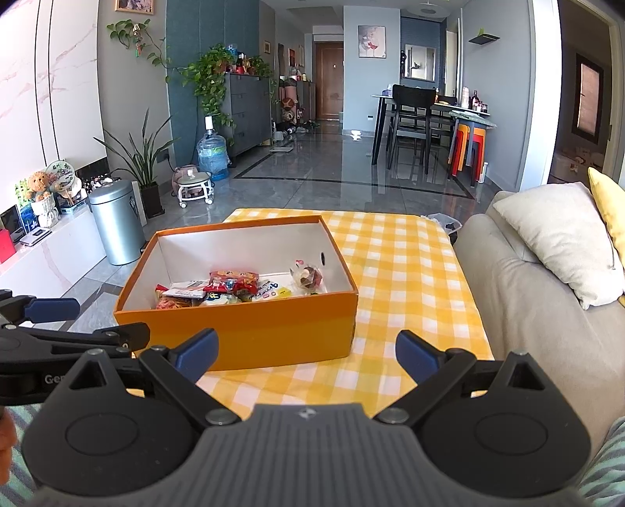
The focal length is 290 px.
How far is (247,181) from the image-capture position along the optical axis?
2.330 m

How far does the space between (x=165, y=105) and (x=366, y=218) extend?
2.097 m

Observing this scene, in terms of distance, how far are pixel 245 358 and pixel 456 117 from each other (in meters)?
2.783

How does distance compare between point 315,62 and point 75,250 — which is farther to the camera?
point 315,62

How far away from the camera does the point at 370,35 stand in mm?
3443

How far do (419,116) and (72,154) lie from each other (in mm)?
3013

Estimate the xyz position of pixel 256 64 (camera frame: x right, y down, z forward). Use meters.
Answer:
(-0.633, -2.408, 2.901)

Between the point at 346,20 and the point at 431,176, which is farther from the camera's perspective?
the point at 346,20

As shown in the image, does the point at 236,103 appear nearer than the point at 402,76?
Yes

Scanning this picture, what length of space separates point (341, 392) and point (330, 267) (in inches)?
7.71

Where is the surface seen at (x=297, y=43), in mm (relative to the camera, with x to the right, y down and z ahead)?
(-212, -4203, 4421)

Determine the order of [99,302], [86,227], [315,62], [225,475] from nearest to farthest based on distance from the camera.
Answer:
[225,475] < [99,302] < [86,227] < [315,62]

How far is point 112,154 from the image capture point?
4.957 ft

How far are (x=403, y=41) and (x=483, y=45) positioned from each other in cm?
200.0

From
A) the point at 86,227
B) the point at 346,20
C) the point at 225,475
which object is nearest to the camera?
the point at 225,475

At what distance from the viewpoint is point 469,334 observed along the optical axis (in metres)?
0.404

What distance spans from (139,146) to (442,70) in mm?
4484

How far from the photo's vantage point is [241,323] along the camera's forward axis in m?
0.316

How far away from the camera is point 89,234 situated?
1224mm

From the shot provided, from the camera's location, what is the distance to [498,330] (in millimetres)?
544

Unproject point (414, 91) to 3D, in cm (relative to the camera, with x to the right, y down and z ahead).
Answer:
(96.6, -157.1, 221.2)

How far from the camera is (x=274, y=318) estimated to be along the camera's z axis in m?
0.320

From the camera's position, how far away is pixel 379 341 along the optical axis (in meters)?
0.402
